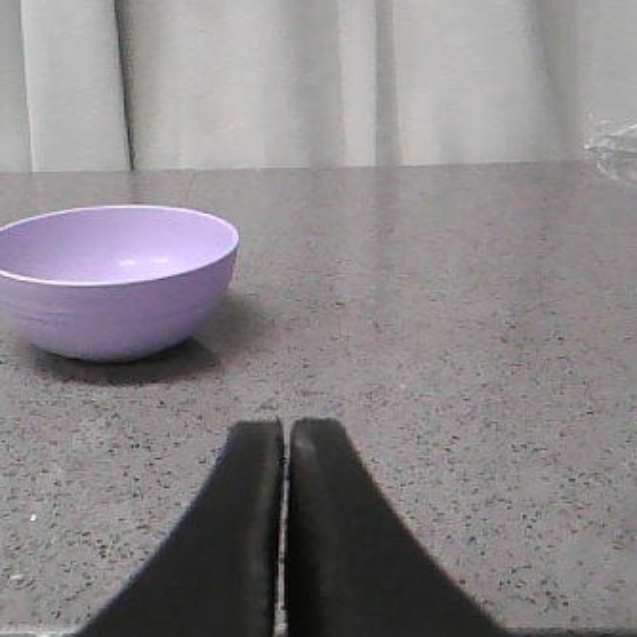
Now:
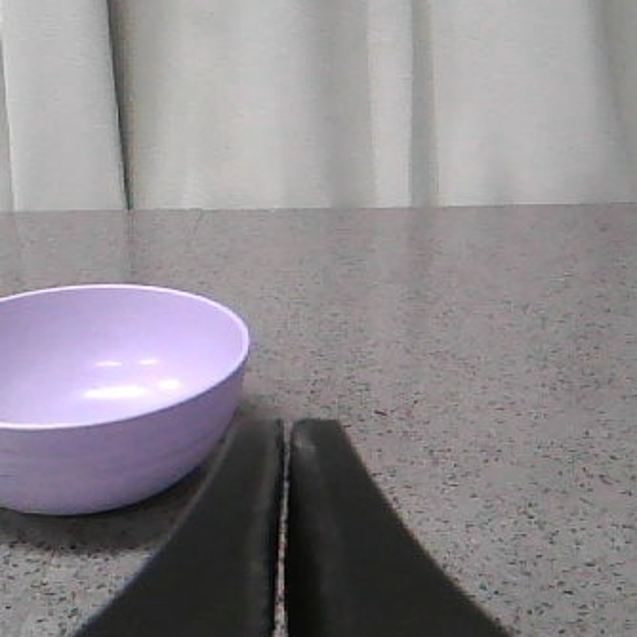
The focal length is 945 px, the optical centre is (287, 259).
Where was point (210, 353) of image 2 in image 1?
[207, 246]
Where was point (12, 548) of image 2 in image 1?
[66, 383]
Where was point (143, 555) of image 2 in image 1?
[162, 385]
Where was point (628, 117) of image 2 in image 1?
[561, 88]
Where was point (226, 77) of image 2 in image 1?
[215, 55]
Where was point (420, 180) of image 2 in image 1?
[383, 143]
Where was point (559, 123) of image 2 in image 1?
[502, 93]
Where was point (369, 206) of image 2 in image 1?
[339, 166]
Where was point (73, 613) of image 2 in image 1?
[114, 416]
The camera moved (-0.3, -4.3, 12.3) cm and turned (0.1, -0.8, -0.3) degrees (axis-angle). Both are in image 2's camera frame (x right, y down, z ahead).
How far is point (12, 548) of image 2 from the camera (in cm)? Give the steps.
Match in image 1: (66, 383)
Lens distortion: small
With the camera's turn undone = (66, 383) rotated by (-0.1, 0.8, 0.3) degrees = (79, 383)
Parallax in y = 383 - 548 = -165 px
Pixels from centre = 383 - 259 = 124 px
Depth = (focal length · move down - pixels from centre · move ahead) / parallax = (945 · (-4.3) - 124 · 12.3) / (-165) = (-4063.5 - 1525.2) / (-165) = -5588.7 / (-165) = 33.9 cm
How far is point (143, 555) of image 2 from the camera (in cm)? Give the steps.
Match in image 1: (162, 385)
Lens distortion: small
With the camera's turn undone = (162, 385) rotated by (-0.1, 0.8, 0.3) degrees = (175, 386)
Parallax in y = 386 - 555 = -169 px
Pixels from centre = 386 - 259 = 127 px
Depth = (focal length · move down - pixels from centre · move ahead) / parallax = (945 · (-4.3) - 127 · 12.3) / (-169) = (-4063.5 - 1562.1) / (-169) = -5625.6 / (-169) = 33.3 cm
